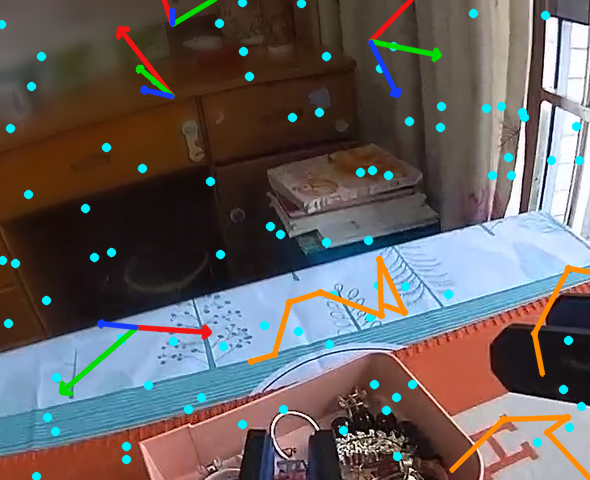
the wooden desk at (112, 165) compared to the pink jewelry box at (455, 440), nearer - The pink jewelry box
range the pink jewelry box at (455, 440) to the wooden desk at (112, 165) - 91.4 centimetres
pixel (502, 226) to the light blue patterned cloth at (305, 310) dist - 26.1 centimetres
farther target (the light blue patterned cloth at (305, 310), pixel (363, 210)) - Pixel (363, 210)
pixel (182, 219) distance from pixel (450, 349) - 113.4 centimetres
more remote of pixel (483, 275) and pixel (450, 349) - Pixel (483, 275)
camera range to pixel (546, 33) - 79.3 centimetres
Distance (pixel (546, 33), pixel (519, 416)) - 77.2 centimetres
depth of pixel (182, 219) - 141.2 centimetres
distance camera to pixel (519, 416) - 31.8 centimetres
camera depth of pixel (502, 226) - 53.9 centimetres
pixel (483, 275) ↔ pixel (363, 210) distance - 44.8 centimetres
